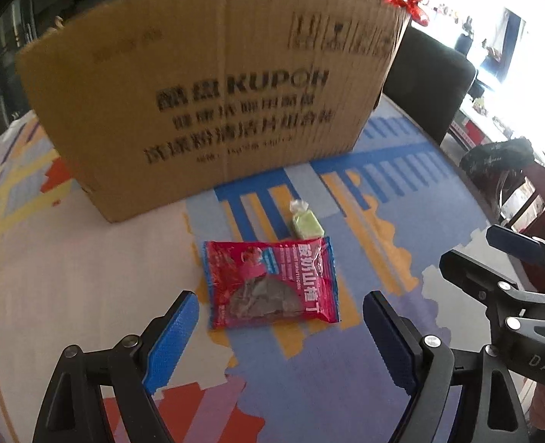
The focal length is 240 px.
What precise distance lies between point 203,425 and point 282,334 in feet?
0.26

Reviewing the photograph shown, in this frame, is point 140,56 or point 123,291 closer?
point 140,56

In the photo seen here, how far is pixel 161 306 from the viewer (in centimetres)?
13.5

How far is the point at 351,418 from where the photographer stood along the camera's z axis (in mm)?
103

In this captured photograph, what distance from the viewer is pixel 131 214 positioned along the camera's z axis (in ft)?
0.52

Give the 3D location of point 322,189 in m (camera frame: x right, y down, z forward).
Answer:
(0.042, -0.028, 0.194)

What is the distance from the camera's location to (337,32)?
3.88 inches

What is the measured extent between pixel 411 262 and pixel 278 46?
17.9 cm

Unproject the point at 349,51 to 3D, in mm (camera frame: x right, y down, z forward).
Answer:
(47, -107, 113)

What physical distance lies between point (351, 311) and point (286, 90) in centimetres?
14.8

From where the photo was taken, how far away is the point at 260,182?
0.632 ft

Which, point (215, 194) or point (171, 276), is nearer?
point (171, 276)

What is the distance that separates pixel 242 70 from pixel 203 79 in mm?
21

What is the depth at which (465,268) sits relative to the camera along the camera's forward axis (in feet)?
0.31

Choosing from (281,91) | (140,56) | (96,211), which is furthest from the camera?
(96,211)

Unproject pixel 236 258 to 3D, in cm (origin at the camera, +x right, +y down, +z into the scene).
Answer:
(-2.2, 2.3, 14.1)

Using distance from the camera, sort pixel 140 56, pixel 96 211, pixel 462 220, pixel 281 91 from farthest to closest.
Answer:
pixel 462 220 > pixel 96 211 > pixel 281 91 > pixel 140 56

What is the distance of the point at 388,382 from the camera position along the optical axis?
116 mm

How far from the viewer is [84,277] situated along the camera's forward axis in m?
0.14

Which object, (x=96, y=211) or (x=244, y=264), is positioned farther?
(x=96, y=211)

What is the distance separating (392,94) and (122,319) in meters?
0.76

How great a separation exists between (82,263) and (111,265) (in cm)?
3.2

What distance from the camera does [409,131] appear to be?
0.868ft
